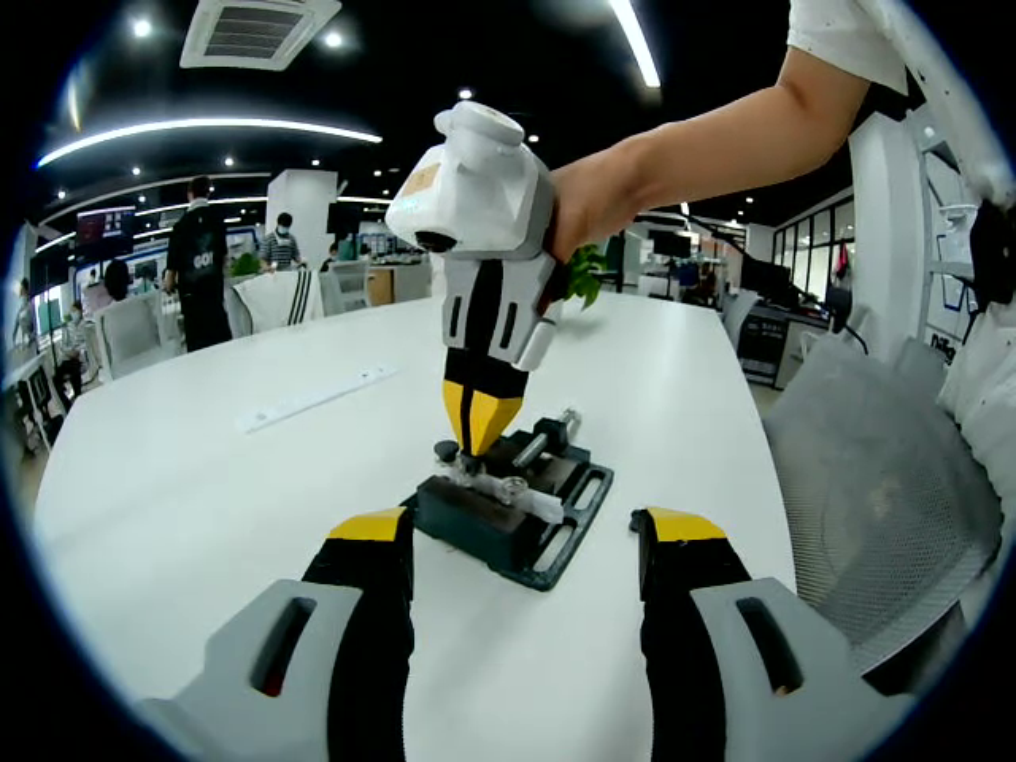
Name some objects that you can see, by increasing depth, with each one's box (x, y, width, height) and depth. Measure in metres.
- white ruler: [237, 367, 160, 66], 0.365 m
- gray mesh chair: [224, 275, 33, 63], 0.761 m
- green potted plant: [565, 244, 41, 66], 0.803 m
- green potted plant: [230, 252, 30, 26], 2.153 m
- black computer monitor: [740, 256, 52, 47], 2.500 m
- gray mesh chair: [319, 260, 51, 56], 2.822 m
- black computer monitor: [325, 202, 40, 38], 3.433 m
- black computer monitor: [649, 230, 42, 29], 4.024 m

